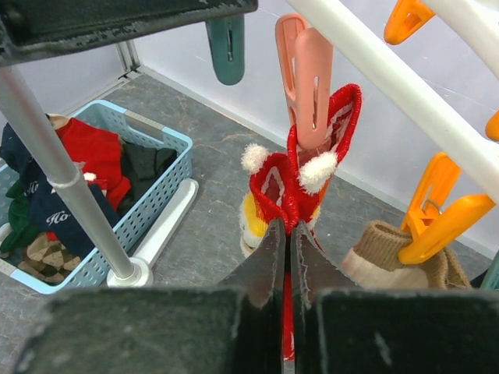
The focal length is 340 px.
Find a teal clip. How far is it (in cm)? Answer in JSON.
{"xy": [224, 29], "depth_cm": 14.2}
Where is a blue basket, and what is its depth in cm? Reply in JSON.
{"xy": [103, 114], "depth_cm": 59.9}
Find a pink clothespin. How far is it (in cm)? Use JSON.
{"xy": [305, 48], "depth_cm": 12.7}
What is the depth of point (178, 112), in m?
0.71
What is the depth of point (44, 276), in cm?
46.7
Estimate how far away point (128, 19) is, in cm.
9.7
